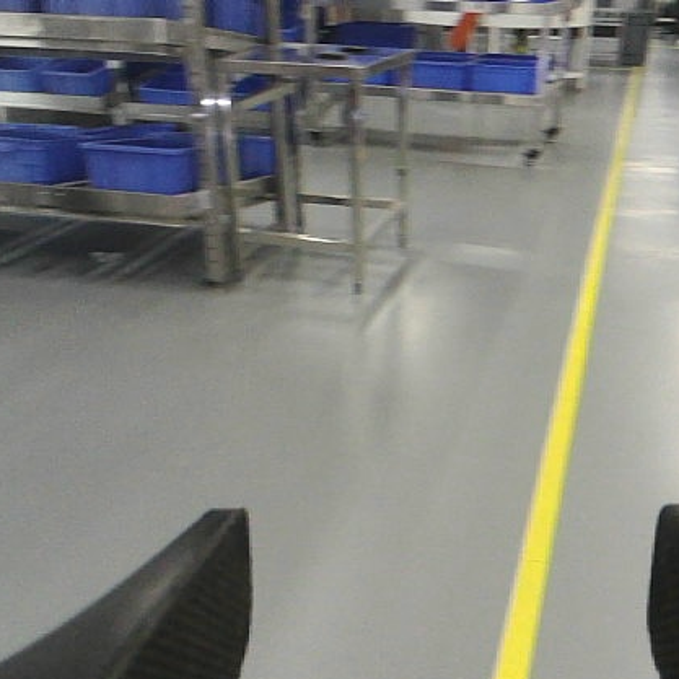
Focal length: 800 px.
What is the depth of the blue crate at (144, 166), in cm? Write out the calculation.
Real span ≈ 36.7 cm
Edges: (89, 172), (196, 161)
Span in pixels = sqrt((196 - 89)^2 + (172 - 161)^2) = 108 px
Distance = focal length * real span / span in pixels = 800 * 36.7 / 108 = 271.9 cm
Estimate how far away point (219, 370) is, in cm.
241.5
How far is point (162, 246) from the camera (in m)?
3.430
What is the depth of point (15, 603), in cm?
153.4
